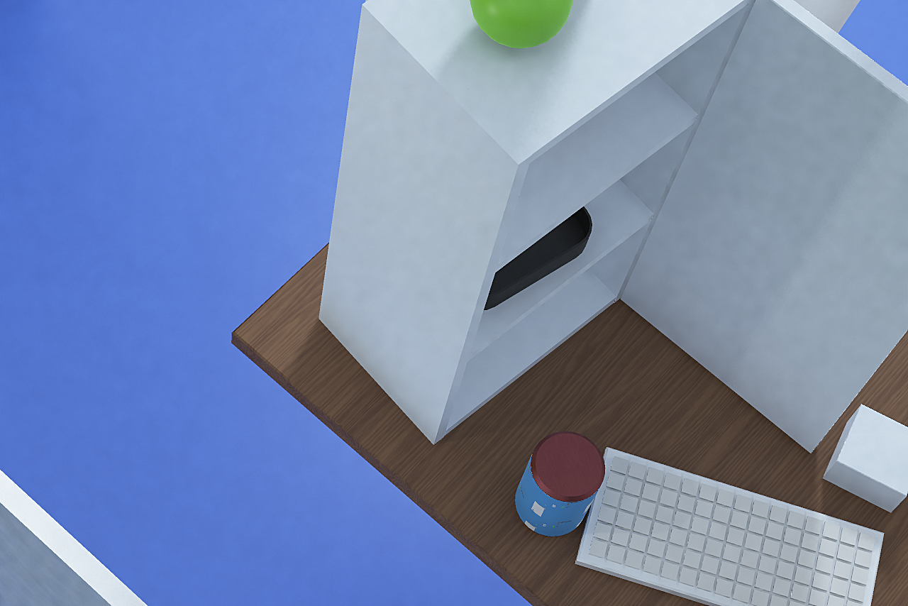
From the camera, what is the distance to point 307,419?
2984 millimetres

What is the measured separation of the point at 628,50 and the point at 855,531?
685mm

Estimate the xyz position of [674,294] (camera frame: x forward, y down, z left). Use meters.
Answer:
(1.997, -0.009, -0.229)

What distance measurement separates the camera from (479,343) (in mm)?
1816

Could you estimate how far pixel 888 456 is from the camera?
6.512 ft

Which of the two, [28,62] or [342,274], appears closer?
[342,274]

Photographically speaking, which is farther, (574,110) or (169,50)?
(169,50)

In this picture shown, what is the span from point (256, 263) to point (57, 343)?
1.119 ft

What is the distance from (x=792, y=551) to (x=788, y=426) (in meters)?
0.14

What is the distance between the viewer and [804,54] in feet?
5.21

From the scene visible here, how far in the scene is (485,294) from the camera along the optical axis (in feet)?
5.53

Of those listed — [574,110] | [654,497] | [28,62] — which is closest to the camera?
[574,110]

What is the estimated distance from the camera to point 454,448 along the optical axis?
198.4 cm

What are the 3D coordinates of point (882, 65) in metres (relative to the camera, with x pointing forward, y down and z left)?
(3.418, -0.423, -0.763)

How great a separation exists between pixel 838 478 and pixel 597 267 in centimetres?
33.8

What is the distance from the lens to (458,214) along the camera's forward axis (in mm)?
1607

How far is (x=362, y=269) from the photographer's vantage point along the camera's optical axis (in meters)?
1.85
